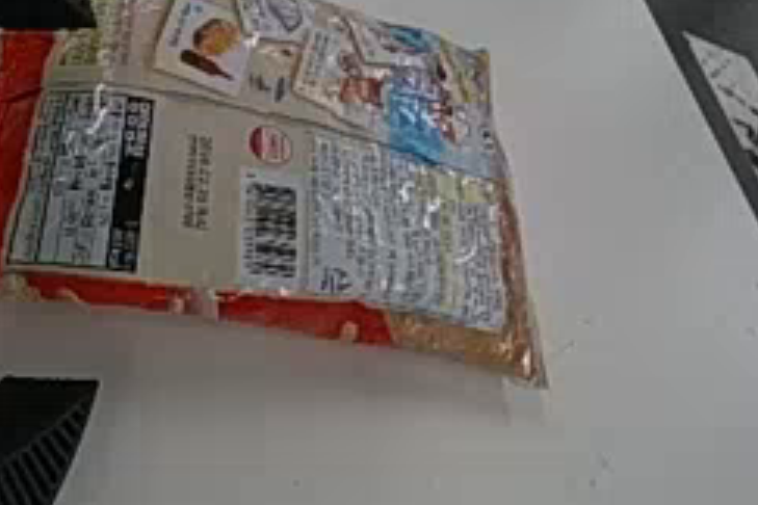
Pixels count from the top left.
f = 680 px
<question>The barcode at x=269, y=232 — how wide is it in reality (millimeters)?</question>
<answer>About 18 millimeters.</answer>
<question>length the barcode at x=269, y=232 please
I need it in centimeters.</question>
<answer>About 3.5 centimeters.</answer>
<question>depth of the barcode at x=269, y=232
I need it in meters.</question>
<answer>About 0.216 meters.</answer>
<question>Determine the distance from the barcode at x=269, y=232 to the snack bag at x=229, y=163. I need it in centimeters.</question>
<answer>About 2.6 centimeters.</answer>
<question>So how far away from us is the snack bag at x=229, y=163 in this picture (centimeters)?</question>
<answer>About 21.9 centimeters.</answer>
